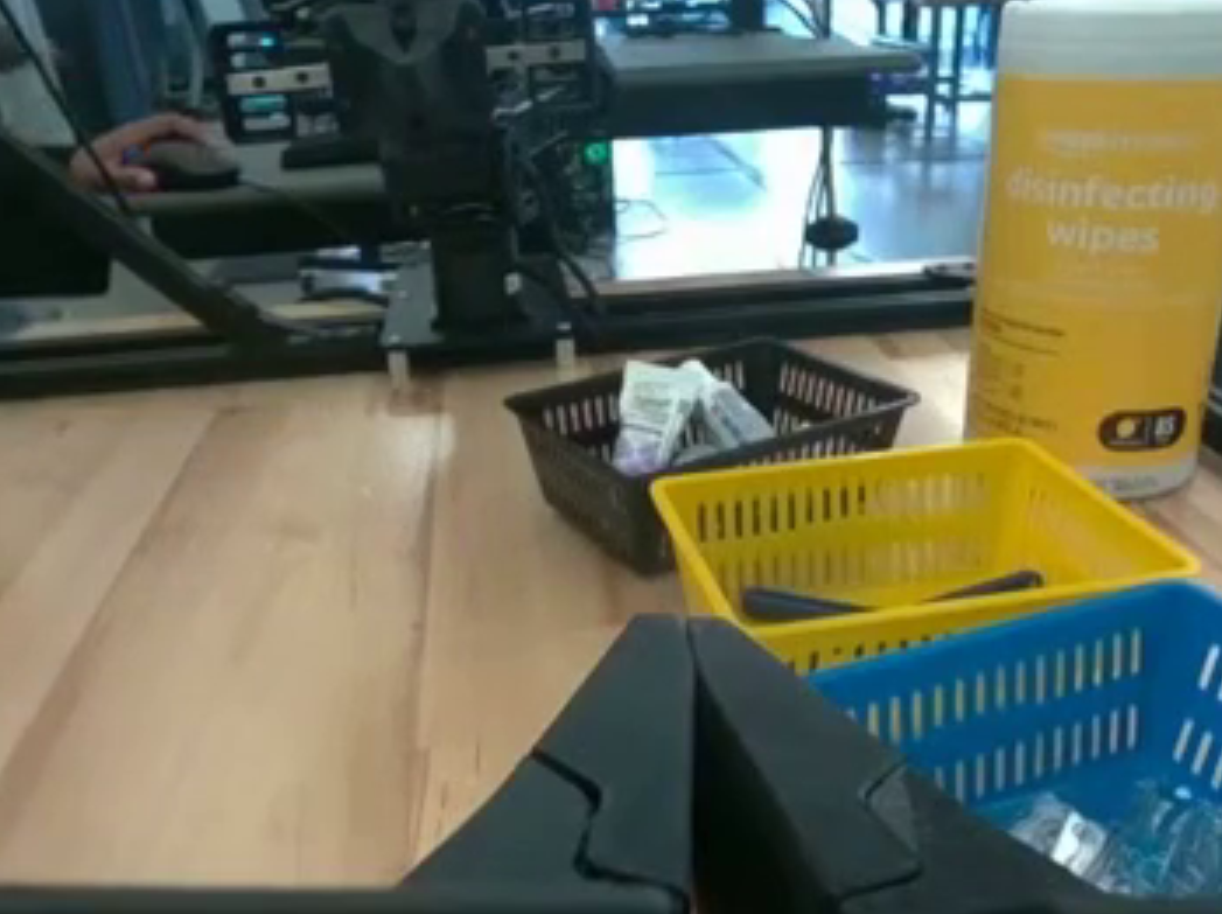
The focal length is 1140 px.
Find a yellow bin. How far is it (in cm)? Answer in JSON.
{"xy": [873, 530], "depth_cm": 44.2}
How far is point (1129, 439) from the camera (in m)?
0.503
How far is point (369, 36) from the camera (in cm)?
52.0
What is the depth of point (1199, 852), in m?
0.297
